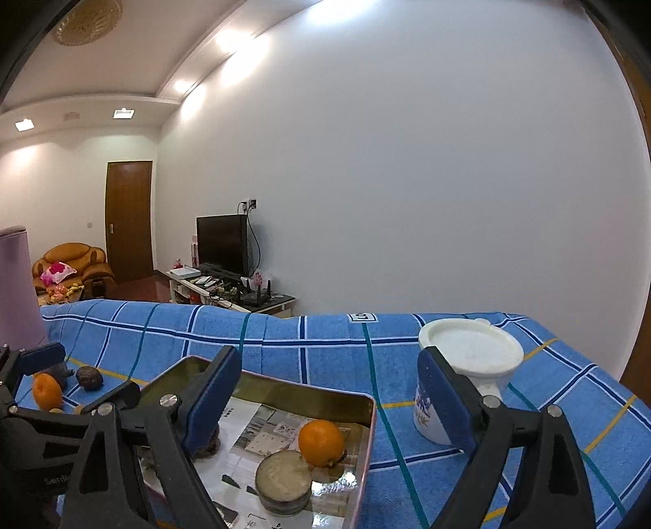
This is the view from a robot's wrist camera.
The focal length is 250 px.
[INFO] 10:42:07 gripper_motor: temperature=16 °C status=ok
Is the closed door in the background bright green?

No, the door in the background is brown.

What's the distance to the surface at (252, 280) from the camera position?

Approximately 5.3 feet

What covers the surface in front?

A blue striped cloth

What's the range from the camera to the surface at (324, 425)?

Approximately 0.6 feet

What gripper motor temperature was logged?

16 °C

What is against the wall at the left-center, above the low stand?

It is a black flat-screen TV.

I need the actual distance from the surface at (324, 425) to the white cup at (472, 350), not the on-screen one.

Approximately 0.4 feet

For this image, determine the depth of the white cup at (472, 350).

Approximately 0.6 feet

